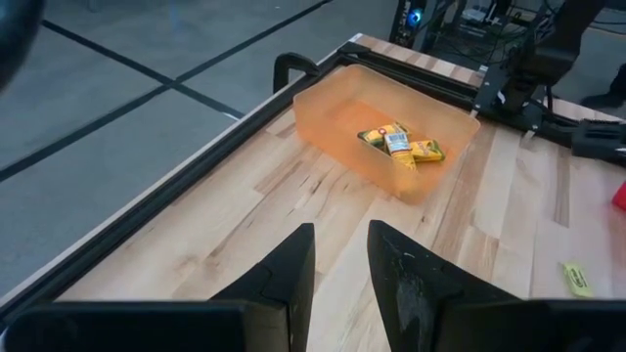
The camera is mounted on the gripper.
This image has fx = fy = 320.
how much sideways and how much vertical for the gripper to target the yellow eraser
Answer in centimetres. 32.1 cm to the right, 19.7 cm down
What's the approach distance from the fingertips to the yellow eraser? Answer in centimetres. ~24.0 cm
